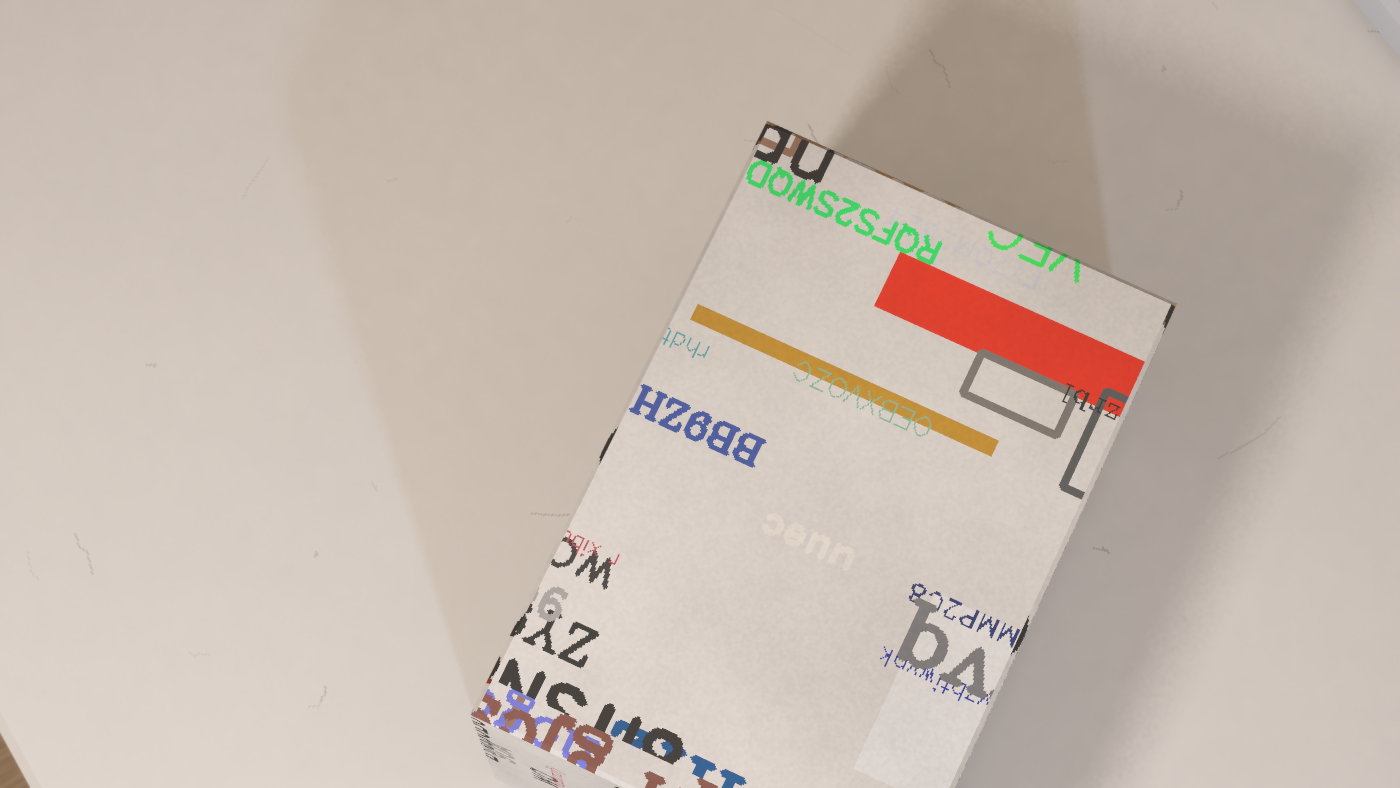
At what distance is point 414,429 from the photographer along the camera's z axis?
636mm

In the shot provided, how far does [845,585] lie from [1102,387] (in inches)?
2.17

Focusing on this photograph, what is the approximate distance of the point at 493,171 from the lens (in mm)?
650

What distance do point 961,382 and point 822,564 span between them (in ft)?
0.128

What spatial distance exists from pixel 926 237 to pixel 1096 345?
3.4 centimetres

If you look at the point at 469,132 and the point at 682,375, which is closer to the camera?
the point at 682,375

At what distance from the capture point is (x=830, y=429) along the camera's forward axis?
1.858ft

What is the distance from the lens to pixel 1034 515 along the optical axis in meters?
0.562

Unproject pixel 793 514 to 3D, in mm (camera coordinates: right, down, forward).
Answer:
(16, 20, 562)

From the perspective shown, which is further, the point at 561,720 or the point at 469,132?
the point at 469,132

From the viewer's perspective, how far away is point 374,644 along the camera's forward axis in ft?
2.051

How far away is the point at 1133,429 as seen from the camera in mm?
636

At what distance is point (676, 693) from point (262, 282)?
0.139m

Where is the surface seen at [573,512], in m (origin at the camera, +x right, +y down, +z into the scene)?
(-0.021, 0.020, 0.563)

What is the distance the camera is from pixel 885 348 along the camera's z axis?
57.0 centimetres

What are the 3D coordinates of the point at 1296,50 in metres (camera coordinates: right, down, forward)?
(0.115, -0.067, 0.656)

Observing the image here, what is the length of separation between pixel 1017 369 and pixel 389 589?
13.2 centimetres

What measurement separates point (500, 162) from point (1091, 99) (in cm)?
11.4

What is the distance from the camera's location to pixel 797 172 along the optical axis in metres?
0.579

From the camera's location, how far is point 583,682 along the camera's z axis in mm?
555

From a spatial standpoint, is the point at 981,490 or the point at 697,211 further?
the point at 697,211
